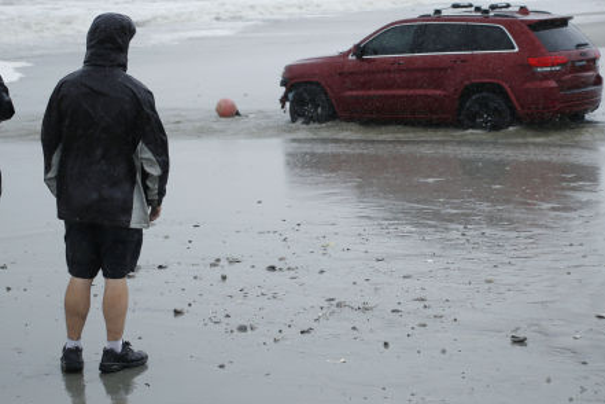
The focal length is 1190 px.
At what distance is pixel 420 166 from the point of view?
531 inches

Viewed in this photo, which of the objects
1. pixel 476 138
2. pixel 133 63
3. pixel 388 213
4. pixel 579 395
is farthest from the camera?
pixel 133 63

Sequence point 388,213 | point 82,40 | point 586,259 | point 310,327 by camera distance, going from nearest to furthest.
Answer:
point 310,327
point 586,259
point 388,213
point 82,40

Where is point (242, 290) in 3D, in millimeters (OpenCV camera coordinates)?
(-413, 609, 8216)

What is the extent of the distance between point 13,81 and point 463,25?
1069cm

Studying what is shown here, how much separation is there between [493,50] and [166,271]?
8340 millimetres

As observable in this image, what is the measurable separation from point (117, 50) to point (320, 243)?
340cm

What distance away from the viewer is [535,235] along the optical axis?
9661 mm

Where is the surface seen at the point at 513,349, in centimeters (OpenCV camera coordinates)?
(120, 84, 672)

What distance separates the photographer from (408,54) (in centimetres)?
1659

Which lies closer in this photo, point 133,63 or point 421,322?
point 421,322

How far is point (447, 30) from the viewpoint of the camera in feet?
53.6

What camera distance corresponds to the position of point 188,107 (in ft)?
63.1

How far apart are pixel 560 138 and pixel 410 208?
4.89 m

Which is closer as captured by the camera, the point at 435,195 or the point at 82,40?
the point at 435,195

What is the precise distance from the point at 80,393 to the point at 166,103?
13778mm

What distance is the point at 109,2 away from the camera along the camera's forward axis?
220 feet

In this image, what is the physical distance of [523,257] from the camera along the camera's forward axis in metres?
8.91

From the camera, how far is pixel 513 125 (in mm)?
16094

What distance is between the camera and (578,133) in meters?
15.4

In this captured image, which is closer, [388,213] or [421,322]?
[421,322]

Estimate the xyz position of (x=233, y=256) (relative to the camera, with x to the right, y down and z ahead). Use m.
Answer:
(-0.53, 0.42, 9.24)

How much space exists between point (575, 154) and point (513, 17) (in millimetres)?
2789
